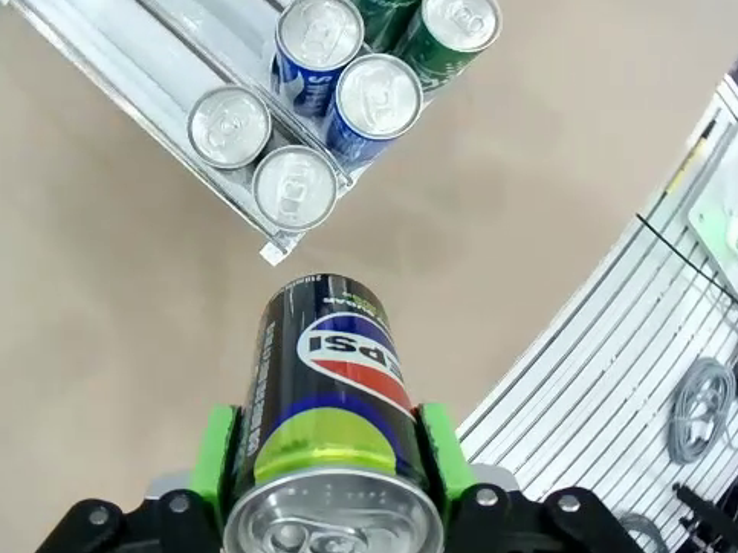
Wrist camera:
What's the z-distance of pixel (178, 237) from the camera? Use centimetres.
43.6 centimetres
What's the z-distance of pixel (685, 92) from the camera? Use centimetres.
50.1 centimetres
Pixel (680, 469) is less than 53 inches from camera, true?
yes
